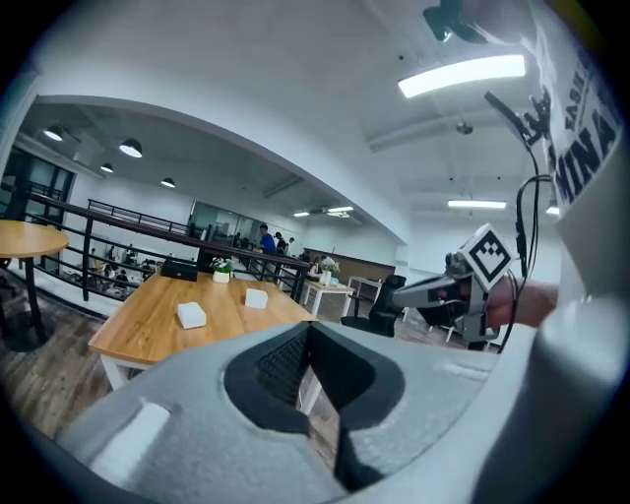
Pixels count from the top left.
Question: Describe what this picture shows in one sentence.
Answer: A fisheye view past a gripper's dark jaws shows a wooden table with two small white box-like objects and a potted plant in a bright indoor space.

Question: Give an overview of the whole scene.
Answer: The view is of a bright, white-walled indoor space with a dark railing, wooden tables and several ceiling lights, and a few people are in the background. A wooden table holds two small white box-like objects, a plant in a white pot and a dark object. A gripper fills the bottom of the view, and on the right a hand is near another gripper-like device carrying a black and white square marker.

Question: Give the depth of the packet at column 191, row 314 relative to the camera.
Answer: roughly 0.45 meters

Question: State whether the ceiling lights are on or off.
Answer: On

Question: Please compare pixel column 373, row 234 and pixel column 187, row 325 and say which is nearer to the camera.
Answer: pixel column 187, row 325

